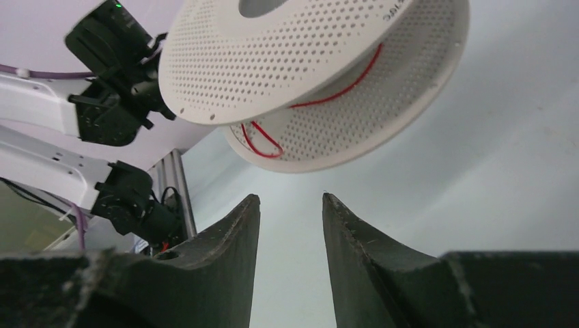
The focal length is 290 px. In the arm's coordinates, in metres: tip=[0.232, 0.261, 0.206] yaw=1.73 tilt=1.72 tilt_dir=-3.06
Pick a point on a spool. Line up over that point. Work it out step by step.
Spool: pixel (246, 66)
Going straight down, the gripper lands at: (394, 327)
Error right in the image ~ 0.002 m
Error up in the image ~ 0.051 m
Image right, in the arm's axes = (cos(yaw), sin(yaw)) = (cos(1.73), sin(1.73)) = (-0.159, 0.987)
Image up, in the arm's axes = (-sin(yaw), cos(yaw)) = (-0.987, -0.159)
Move = error right * image right + error up * image up = 0.002 * (-0.159, 0.987) + 0.051 * (-0.987, -0.159) = (-0.051, -0.006) m
Target = tip + move = (0.232, 0.261) + (-0.051, -0.006) = (0.181, 0.255) m
Distance to move = sqrt((-0.051)**2 + (-0.006)**2) = 0.051 m
Lined up already (within 0.02 m)? 0.051 >= 0.02, so no
